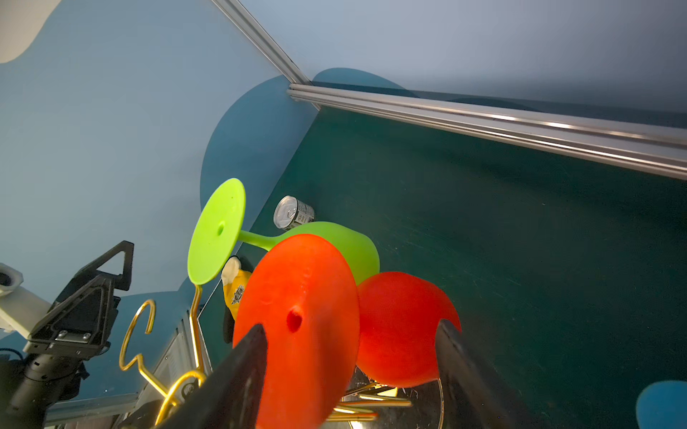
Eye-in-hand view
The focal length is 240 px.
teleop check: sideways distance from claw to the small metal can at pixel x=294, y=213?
Left by 4.2in.

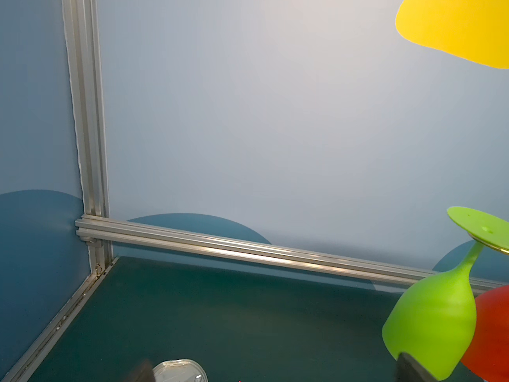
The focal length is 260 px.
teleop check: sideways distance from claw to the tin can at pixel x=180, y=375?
Left by 4.3in.

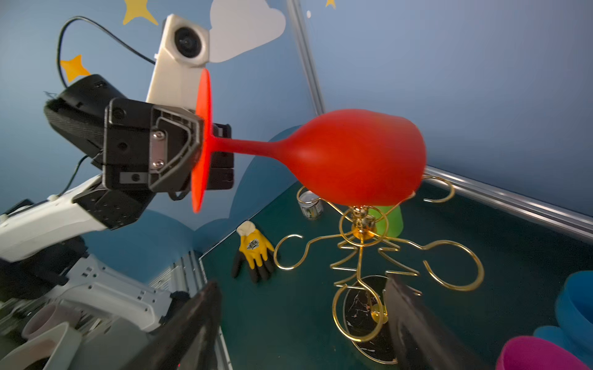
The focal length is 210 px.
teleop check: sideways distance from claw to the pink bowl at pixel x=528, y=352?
Right by 11.2in.

